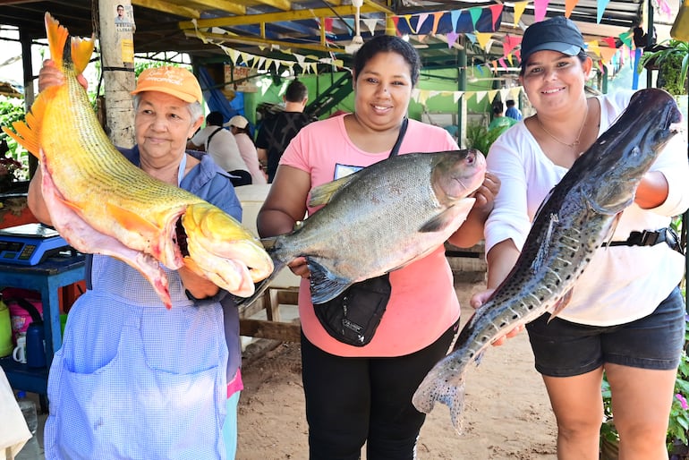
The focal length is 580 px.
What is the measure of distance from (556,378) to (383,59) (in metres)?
1.50

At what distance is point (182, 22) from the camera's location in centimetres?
818

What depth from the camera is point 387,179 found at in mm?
2041

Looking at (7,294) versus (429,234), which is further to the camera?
(7,294)

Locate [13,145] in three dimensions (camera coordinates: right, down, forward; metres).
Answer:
(-8.23, -2.10, 14.52)

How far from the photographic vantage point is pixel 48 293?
3.50 m

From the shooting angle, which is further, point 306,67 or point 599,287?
point 306,67

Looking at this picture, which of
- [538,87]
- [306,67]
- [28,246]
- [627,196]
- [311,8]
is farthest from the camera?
[306,67]

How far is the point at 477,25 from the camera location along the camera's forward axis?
7473mm

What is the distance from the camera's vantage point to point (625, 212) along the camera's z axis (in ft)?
7.38

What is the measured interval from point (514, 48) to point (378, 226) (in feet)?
29.2

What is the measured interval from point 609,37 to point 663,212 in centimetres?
824

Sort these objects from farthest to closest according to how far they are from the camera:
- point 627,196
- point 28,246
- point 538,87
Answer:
point 28,246, point 538,87, point 627,196

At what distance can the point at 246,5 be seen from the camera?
783cm

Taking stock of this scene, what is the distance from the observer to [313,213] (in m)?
2.22

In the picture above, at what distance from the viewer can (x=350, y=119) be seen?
2535 mm

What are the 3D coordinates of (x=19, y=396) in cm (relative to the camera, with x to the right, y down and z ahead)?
(-242, 124, 434)

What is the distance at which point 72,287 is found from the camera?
4.35 meters

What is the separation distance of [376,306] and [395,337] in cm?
20

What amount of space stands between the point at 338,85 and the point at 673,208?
14952 millimetres

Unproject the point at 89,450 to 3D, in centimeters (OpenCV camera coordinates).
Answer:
(-88, 77, 203)

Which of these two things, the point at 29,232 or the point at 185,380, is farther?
the point at 29,232

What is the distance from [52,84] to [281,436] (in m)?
3.17
